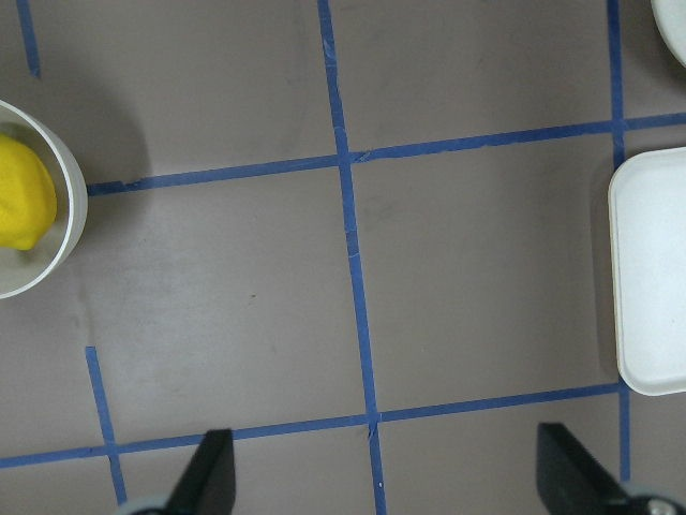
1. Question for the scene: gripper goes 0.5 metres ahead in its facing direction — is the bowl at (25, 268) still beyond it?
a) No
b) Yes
a
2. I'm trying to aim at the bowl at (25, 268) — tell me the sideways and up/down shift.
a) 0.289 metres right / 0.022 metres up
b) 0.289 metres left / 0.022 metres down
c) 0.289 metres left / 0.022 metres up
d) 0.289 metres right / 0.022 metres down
c
